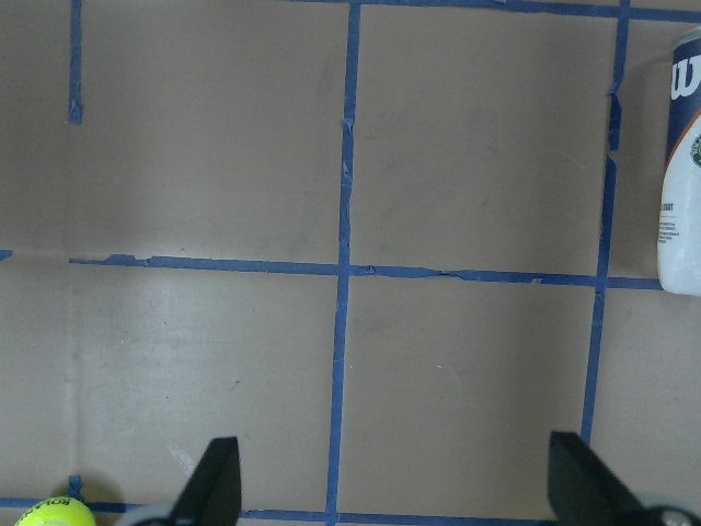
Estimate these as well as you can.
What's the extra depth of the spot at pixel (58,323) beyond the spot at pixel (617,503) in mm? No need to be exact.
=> About 356 mm further away.
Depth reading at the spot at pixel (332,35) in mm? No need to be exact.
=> Roughly 444 mm from the viewpoint.
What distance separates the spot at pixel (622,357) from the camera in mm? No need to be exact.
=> Somewhere near 475 mm.
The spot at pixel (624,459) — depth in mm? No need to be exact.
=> 485 mm.
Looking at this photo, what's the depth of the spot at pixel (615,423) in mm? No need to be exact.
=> Maybe 481 mm.
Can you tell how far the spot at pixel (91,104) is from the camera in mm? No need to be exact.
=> I'd say 448 mm.
